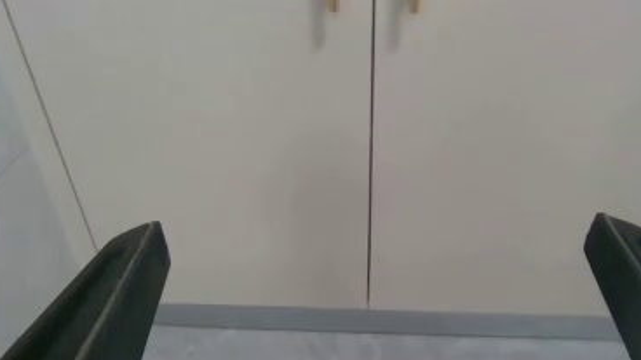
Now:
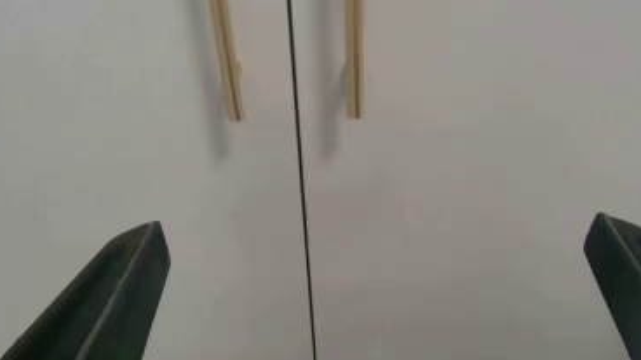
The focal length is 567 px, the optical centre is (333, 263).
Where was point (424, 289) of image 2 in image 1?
[456, 162]
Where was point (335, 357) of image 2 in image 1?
[385, 220]
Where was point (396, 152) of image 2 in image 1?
[441, 44]
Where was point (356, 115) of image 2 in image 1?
[416, 11]
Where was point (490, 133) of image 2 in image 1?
[508, 32]
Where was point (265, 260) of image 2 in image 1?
[342, 128]
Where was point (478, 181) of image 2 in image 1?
[498, 71]
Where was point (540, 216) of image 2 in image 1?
[544, 103]
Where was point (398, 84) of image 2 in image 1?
out of view
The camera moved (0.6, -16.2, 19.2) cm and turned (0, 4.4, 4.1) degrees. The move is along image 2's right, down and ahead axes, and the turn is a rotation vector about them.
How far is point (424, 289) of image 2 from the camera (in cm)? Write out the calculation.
Same point in image 1: (456, 162)
Lens distortion: small
Without the rotation = (456, 162) rotated by (0, -4.4, -4.1) degrees = (404, 156)
Shift in y = 156 − 289 = -133 px
Pixels from centre = 156 − 263 = -107 px
Depth = (focal length × move down − pixels from centre × move ahead) / shift = (567 × (-16.2) − (-107) × 19.2) / (-133) = (-9185.4 − (-2054.4)) / (-133) = -7131 / (-133) = 53.6 cm
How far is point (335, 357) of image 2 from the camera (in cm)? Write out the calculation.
Same point in image 1: (385, 220)
Lens distortion: small
Without the rotation = (385, 220) rotated by (0, -4.4, -4.1) degrees = (338, 218)
Shift in y = 218 − 357 = -139 px
Pixels from centre = 218 − 263 = -45 px
Depth = (focal length × move down − pixels from centre × move ahead) / shift = (567 × (-16.2) − (-45) × 19.2) / (-139) = (-9185.4 − (-864)) / (-139) = -8321.4 / (-139) = 59.9 cm
